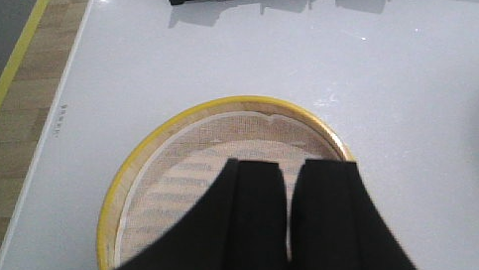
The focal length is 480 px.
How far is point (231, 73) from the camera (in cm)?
56.1
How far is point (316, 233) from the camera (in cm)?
8.7
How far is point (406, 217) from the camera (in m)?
0.429
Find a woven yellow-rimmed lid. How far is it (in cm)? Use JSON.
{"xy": [172, 168], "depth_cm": 46.5}
